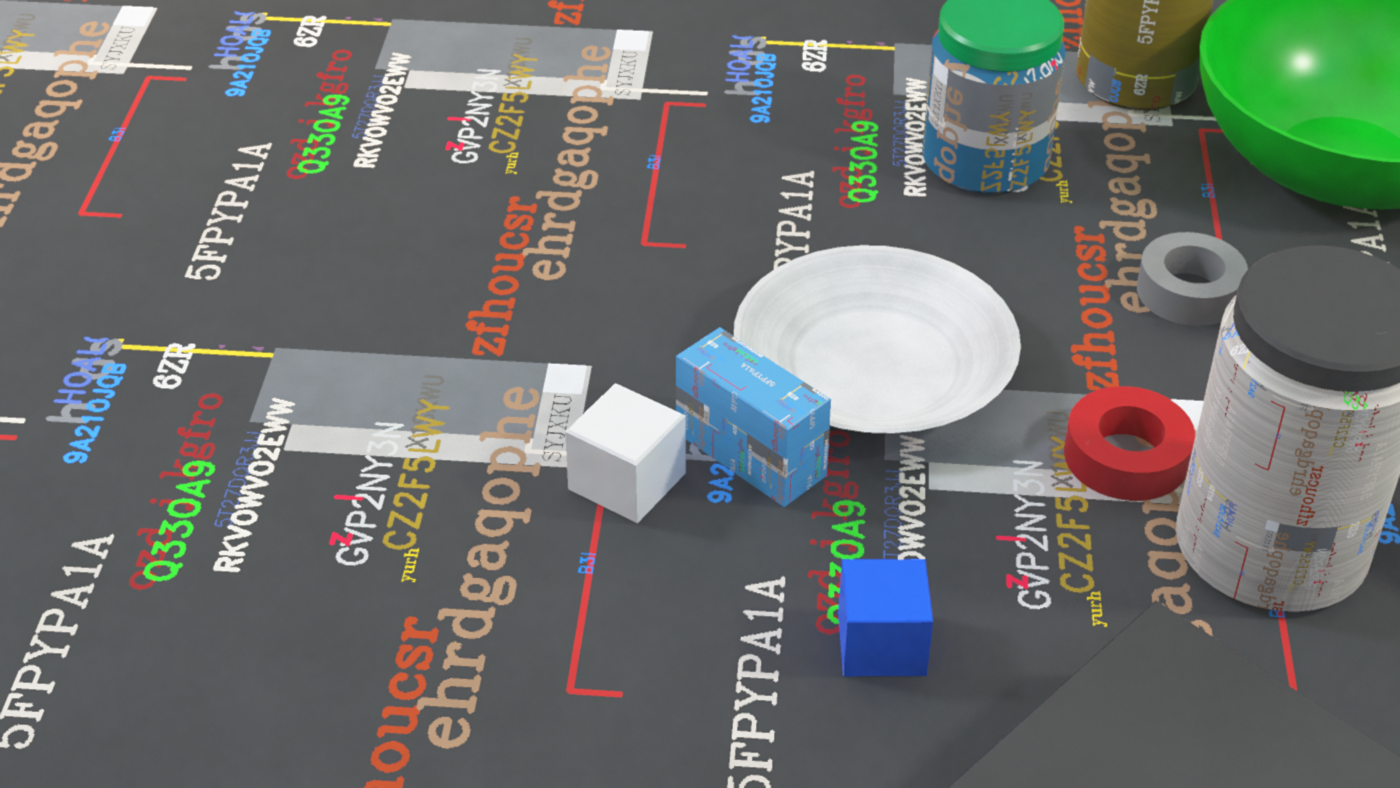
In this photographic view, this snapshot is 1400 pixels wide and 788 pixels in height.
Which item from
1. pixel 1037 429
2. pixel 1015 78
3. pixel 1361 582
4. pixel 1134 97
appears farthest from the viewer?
pixel 1134 97

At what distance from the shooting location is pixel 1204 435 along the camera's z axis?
912mm

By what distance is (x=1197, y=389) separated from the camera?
41.22 inches

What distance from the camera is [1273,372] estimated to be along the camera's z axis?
2.808 feet

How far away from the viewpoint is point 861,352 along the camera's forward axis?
3.481 feet

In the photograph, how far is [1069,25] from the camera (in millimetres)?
1297

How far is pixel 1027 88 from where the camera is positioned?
43.89 inches

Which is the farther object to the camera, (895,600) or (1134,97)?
(1134,97)

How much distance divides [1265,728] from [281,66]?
0.728m

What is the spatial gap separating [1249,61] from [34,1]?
753 mm

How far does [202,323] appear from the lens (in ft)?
3.551

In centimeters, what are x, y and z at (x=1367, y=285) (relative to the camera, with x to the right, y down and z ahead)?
(28.1, -4.6, 87.4)

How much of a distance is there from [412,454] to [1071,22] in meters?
0.540

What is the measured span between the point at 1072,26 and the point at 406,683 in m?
0.641

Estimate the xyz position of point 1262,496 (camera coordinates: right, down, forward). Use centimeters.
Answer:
(24.2, 4.4, 89.0)

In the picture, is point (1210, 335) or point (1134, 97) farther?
point (1134, 97)

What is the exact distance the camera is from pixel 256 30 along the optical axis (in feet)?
4.231

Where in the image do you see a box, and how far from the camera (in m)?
[753,416], 0.964 m
